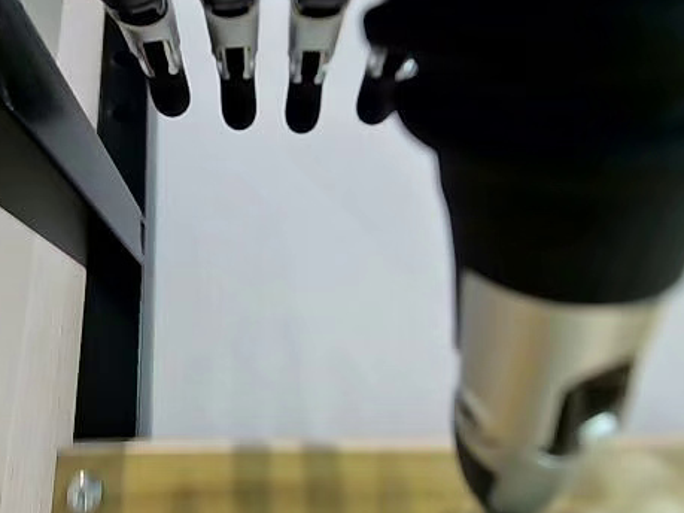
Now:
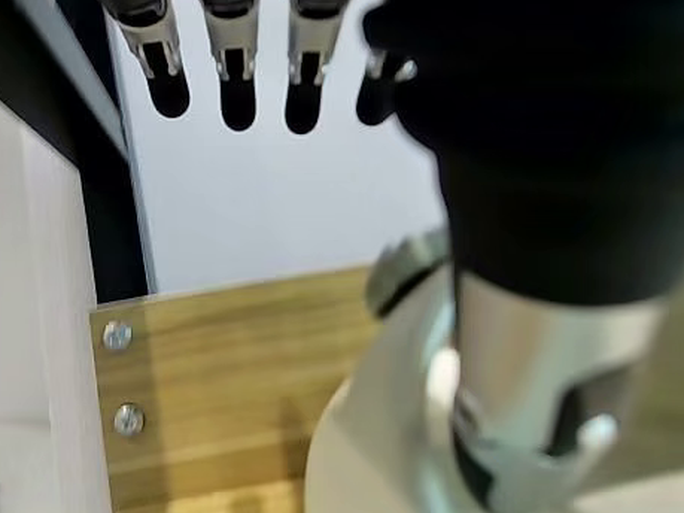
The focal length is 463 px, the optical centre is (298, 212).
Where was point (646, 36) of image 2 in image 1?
on the gripper
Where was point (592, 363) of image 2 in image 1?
on the gripper
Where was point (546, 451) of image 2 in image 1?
on the gripper
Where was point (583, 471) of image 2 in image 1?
on the gripper
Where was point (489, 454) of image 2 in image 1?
on the gripper
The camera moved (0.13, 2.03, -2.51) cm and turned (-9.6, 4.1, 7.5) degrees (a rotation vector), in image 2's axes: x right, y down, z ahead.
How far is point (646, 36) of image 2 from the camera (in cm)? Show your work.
In image 1: it moves with the camera, so can't triangulate
Depth ~ 3.8 cm
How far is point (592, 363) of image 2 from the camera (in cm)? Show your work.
In image 1: it moves with the camera, so can't triangulate
Depth ~ 5.6 cm
